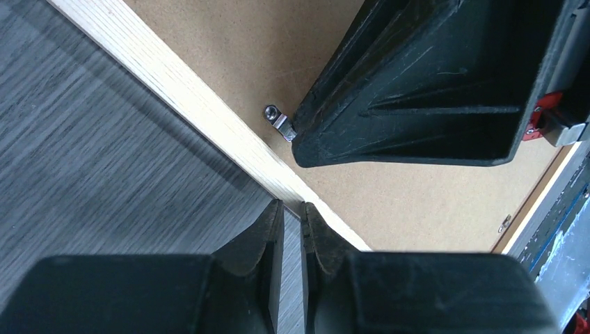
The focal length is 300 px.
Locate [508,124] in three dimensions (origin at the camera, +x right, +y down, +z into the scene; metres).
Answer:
(0.070, -0.015, 0.097)

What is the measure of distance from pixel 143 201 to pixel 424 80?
0.119m

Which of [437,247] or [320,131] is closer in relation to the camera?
[320,131]

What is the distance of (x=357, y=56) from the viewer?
0.115 m

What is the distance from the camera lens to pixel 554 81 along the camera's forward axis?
0.089 metres

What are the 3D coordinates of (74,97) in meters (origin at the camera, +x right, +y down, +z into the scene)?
(-0.077, -0.025, 0.104)

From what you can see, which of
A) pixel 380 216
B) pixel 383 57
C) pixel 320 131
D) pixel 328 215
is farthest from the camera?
pixel 380 216

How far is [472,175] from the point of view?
0.760ft

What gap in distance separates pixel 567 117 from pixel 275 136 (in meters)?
0.106

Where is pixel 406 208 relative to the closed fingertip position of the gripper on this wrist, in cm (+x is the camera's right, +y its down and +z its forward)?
(7.6, 0.8, 4.9)

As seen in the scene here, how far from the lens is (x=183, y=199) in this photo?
0.135 metres

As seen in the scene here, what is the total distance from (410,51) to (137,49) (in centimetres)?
8.8

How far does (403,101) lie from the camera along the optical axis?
104mm

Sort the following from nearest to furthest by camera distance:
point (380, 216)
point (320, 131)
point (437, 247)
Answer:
point (320, 131)
point (380, 216)
point (437, 247)

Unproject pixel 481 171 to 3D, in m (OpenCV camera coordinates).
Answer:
(0.149, 0.002, 0.238)

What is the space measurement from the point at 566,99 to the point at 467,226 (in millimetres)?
178

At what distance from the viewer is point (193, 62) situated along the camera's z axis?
0.113 metres

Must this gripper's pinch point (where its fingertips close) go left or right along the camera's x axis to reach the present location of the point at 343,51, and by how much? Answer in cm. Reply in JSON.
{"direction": "right", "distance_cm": 2.1}

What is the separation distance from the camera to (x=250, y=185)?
0.496 feet

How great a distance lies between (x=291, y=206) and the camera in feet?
0.491

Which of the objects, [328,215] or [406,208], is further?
[406,208]

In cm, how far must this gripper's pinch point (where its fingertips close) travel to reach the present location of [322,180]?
2.3

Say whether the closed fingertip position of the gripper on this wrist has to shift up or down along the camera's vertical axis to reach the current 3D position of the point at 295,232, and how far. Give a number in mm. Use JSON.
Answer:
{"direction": "down", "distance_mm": 19}

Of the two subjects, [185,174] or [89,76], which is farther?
[185,174]

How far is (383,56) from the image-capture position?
0.297 ft
